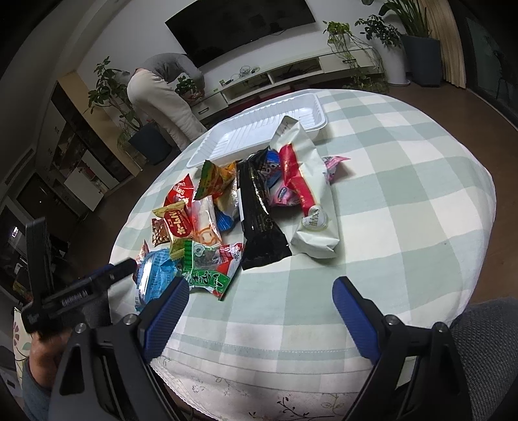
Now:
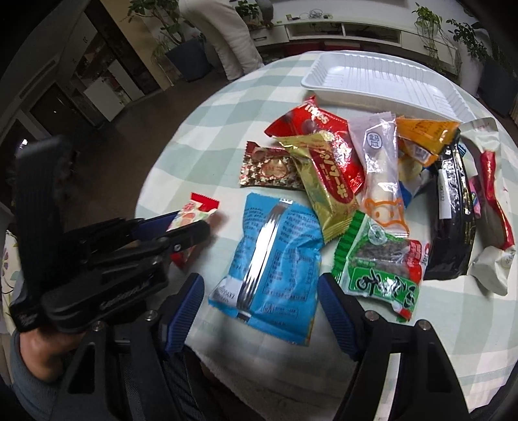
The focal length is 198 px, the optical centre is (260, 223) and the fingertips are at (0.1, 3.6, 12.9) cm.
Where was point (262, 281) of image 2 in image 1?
[148, 287]
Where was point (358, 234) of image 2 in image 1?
[192, 253]
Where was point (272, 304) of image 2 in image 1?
[153, 297]
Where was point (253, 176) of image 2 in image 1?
[157, 238]
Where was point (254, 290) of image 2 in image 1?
[144, 293]
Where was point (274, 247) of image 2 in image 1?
[152, 269]
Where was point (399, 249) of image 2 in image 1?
[215, 254]
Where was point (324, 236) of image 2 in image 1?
[172, 258]
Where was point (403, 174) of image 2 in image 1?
[221, 206]
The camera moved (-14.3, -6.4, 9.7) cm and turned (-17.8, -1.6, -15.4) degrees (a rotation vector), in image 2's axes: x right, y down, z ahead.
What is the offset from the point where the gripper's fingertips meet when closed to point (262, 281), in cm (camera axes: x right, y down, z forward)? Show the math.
Same point in image 1: (148, 287)
Lens distortion: too large to triangulate
Estimated depth: about 13.0 cm
Right of the camera = (x - centre x) * depth / focal length = (262 - 260) * 13.0 / 198 = 0.1 cm
Down from the camera = (y - centre y) * depth / focal length = (281 - 223) * 13.0 / 198 = 3.8 cm
Offset = (right, down, depth) - fingertips = (0.1, 3.8, 13.0) - (0.1, 3.6, 12.9) = (0.0, 0.2, 0.1) cm
Would the fingertips close on that exact spot? yes
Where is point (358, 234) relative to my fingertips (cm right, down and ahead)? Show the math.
Same point in image 1: (192, 253)
Lens distortion: too large to triangulate
Estimated depth: about 12.5 cm
Right of the camera: about 6.8 cm
Down from the camera: about 0.7 cm
Offset = (right, down, depth) - fingertips = (6.8, 0.7, 12.5) - (0.1, 3.6, 12.9) = (6.7, -2.9, -0.4) cm
Would the fingertips close on that exact spot? no
